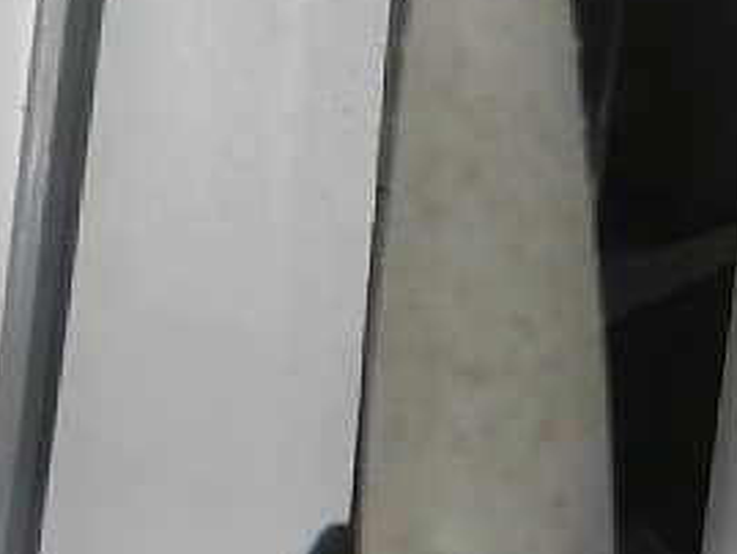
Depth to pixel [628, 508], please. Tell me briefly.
28.9 centimetres, roughly.
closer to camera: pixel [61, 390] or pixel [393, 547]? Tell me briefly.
That would be pixel [393, 547].
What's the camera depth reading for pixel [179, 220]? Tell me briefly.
That's 30.5 centimetres.
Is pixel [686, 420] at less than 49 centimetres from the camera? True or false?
True
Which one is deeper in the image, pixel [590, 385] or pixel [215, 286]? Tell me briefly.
Pixel [215, 286] is further.
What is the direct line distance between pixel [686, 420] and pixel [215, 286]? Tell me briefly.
It comes to 10.8 centimetres.
